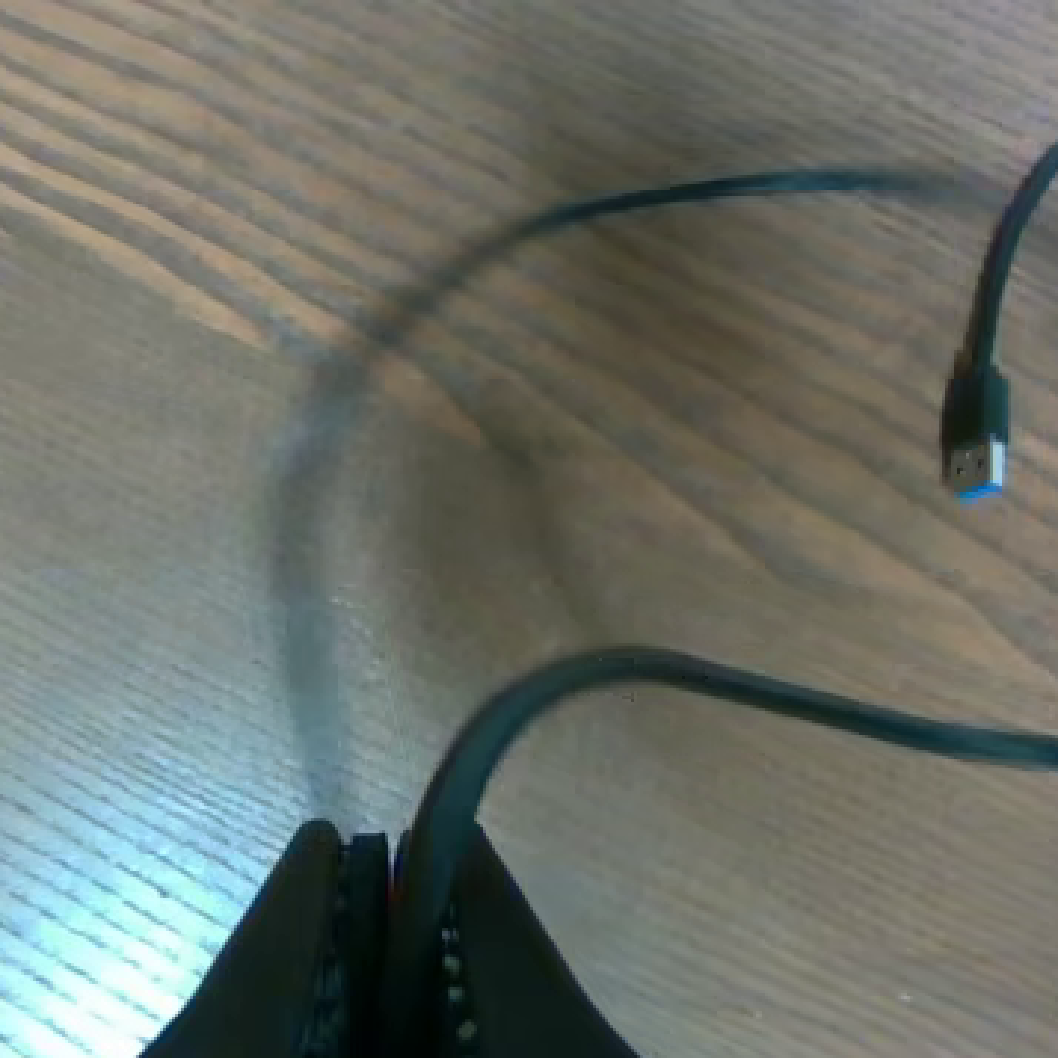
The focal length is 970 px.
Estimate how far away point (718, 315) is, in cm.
25.0
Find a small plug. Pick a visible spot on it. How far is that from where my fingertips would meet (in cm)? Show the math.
Where the fingertips would meet: at (383, 875), depth ≈ 9.5 cm
Small plug: at (973, 428), depth ≈ 24.7 cm
Forward = object depth - fingertip depth = 24.7 - 9.5 = 15.2 cm
Right of the fingertips ≈ 15.1 cm
Down from the fingertips ≈ -6.1 cm
Straight-line distance = sqrt(forward^2 + right^2 + down^2) = sqrt(15.2^2 + 15.1^2 + (-6.1)^2) = 22.3 cm
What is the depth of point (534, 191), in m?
0.252
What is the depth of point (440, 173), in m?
0.252
